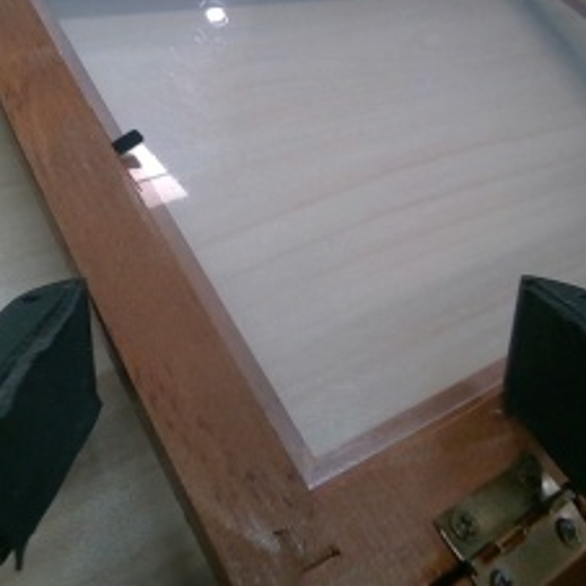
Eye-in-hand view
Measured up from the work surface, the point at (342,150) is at 0 cm.
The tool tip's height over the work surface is 3 cm.
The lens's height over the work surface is 13 cm.
